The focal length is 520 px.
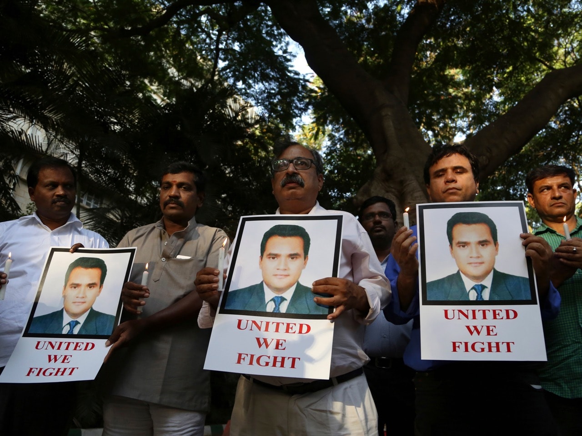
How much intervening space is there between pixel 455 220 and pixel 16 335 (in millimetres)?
2512

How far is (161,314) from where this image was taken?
281 cm

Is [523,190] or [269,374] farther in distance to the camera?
[523,190]

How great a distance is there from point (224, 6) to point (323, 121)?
127 inches

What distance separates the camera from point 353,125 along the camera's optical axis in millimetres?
11602

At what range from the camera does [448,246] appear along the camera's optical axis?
242cm

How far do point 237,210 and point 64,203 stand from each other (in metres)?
5.79

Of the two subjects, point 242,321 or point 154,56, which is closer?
point 242,321

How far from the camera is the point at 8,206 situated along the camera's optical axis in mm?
6875

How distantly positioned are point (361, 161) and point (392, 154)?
19.0ft

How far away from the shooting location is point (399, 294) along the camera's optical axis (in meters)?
2.51

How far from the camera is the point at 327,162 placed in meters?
12.9

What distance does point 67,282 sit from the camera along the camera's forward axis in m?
2.89

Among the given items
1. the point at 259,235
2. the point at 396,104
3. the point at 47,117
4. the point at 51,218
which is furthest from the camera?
the point at 396,104

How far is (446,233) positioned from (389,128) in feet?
16.2

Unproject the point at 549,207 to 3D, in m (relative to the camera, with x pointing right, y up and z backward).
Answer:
(1.46, 0.06, -2.90)

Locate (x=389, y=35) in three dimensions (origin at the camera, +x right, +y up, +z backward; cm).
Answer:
(191, 353, -995)

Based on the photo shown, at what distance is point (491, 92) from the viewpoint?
11.0 metres

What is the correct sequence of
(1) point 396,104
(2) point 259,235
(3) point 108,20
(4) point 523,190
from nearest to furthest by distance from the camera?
(2) point 259,235 → (1) point 396,104 → (3) point 108,20 → (4) point 523,190

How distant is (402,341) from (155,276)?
5.70 ft

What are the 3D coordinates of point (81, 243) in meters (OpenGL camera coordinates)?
(-1.26, -0.15, -3.10)

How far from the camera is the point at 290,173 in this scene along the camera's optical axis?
279 cm
